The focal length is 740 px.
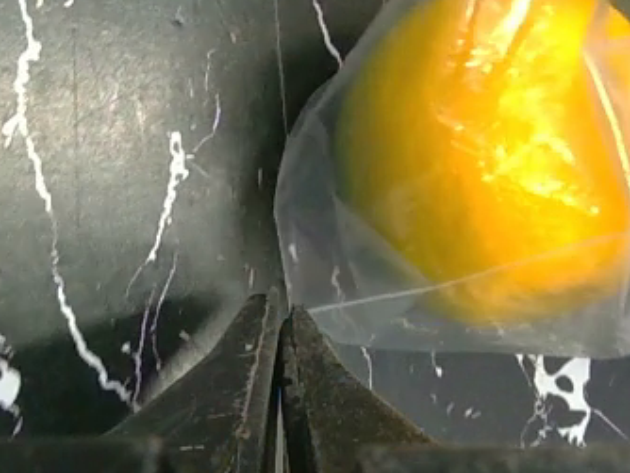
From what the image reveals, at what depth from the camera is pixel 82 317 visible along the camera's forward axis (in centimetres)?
14.4

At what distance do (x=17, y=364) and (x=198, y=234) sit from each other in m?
0.045

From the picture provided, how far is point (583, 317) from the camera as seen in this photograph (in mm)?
142

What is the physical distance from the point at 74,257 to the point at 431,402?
10.5 cm

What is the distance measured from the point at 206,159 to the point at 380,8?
61 millimetres

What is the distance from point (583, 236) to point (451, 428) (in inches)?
3.61

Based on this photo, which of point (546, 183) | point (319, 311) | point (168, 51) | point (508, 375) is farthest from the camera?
point (508, 375)

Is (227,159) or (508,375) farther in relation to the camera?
(508,375)

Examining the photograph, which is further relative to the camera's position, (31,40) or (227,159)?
(227,159)

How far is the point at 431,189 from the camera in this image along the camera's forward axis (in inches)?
5.37

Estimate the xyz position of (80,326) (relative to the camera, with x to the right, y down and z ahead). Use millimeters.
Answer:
(-46, 18, 144)

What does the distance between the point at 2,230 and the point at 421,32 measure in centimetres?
8.6

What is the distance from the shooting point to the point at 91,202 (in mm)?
144

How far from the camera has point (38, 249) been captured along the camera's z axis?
0.139m

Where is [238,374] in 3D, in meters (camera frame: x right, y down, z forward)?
(-0.011, 0.019, 0.102)

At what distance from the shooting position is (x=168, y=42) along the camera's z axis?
0.151 metres

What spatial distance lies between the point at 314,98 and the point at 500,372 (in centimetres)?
10.1

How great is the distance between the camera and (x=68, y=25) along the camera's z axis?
0.457 feet

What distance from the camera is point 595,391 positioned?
24.5cm

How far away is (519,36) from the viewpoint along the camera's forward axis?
0.440ft

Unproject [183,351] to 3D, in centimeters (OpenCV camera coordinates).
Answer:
(-2.8, 2.5, 15.8)

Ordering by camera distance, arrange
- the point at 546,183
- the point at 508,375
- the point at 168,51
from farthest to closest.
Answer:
the point at 508,375 → the point at 168,51 → the point at 546,183

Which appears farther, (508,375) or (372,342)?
(508,375)
